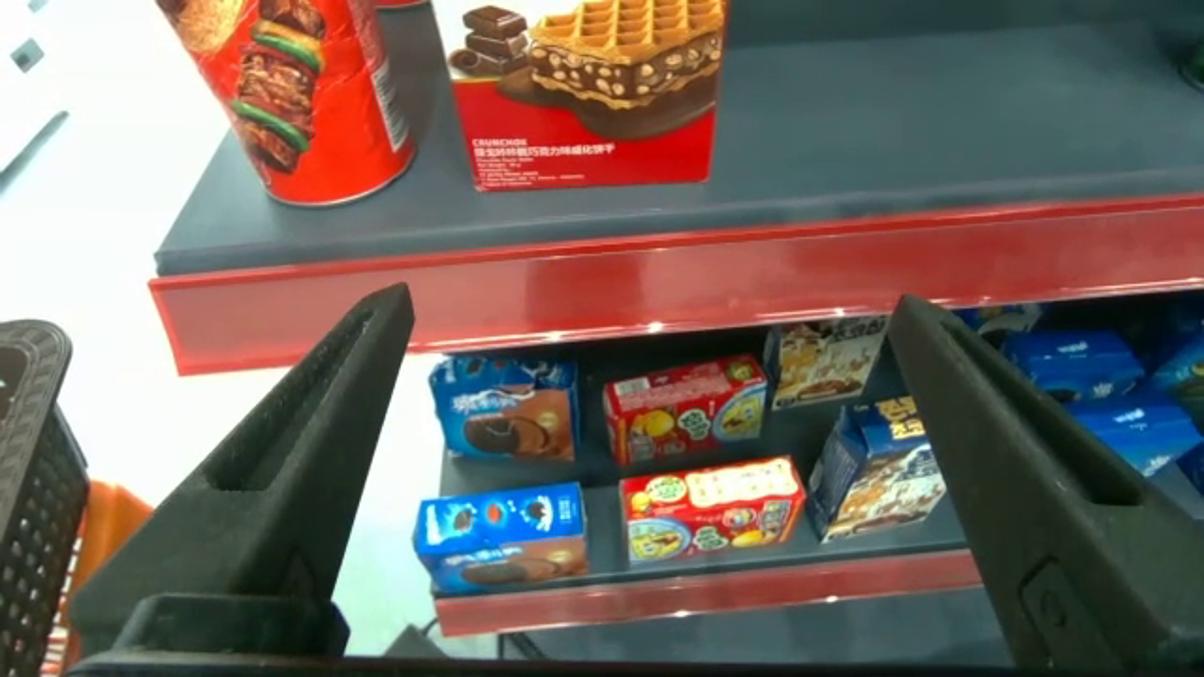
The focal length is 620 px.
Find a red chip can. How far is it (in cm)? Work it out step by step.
Location: (301, 94)
Endpoints: (225, 108), (389, 63)
Size in pixels = sqrt((389 - 225)^2 + (108 - 63)^2) = 170 px
Physical size: about 6.1 cm
Depth = focal length * physical size / size in pixels = 620 * 6.1 / 170 = 22.2 cm
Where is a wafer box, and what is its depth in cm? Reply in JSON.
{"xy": [586, 85], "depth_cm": 21.5}
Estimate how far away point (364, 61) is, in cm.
22.4
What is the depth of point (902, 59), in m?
0.312
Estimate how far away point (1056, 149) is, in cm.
25.3
